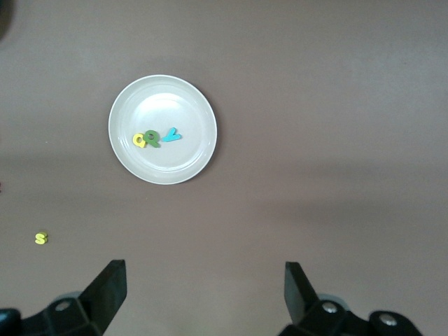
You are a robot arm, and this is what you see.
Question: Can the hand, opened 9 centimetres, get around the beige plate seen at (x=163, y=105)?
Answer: no

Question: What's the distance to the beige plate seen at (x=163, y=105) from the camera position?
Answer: roughly 50 centimetres

